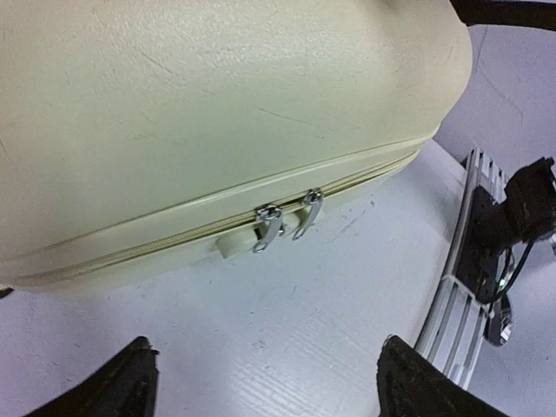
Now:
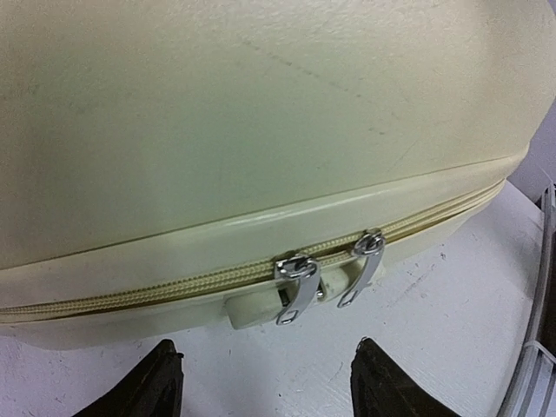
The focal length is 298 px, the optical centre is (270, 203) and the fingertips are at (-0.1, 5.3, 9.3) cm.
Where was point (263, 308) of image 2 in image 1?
[244, 242]
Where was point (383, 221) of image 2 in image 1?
[322, 183]
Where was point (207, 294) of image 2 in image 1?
[204, 236]
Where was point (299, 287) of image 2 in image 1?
[269, 226]
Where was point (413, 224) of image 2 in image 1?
[344, 184]
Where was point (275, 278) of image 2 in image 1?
[256, 220]
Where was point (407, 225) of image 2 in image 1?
[339, 184]
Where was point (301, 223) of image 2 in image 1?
[268, 189]
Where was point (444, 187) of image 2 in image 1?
[365, 160]
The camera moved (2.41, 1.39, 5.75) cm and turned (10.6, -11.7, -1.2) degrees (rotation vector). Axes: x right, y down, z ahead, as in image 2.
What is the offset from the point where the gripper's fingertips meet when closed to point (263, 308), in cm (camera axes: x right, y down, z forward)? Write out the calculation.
Match in image 1: (244, 242)
Lens distortion: small
Without the rotation = (244, 242) rotated by (-10.6, 11.7, 1.2) degrees = (304, 301)
Parallax in x = 304 - 263 = 41 px
Pixels from centre = 304 - 270 = 34 px
Depth = (focal length * move right - pixels from centre * move ahead) / parallax = (298 * 2.41 - 34 * 5.75) / 41 = (718.18 - 195.5) / 41 = 522.68 / 41 = 12.7 cm
Right of the camera: about -0.3 cm
Down from the camera: about 4.7 cm
Offset = (right, down, depth) - fingertips = (-0.3, 4.7, 12.7) - (-0.1, 5.3, 9.3) = (-0.2, -0.6, 3.4) cm
Between the fingers? no
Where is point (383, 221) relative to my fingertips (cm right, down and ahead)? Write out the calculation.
Match in image 1: (322, 183)
Lens distortion: too large to triangulate
Depth by eye: about 10.8 cm
Right of the camera: about 4.3 cm
Down from the camera: about 0.7 cm
Offset = (right, down, depth) - fingertips = (4.3, 0.7, 10.8) - (-0.1, 5.3, 9.3) = (4.4, -4.6, 1.5) cm
Between the fingers? no
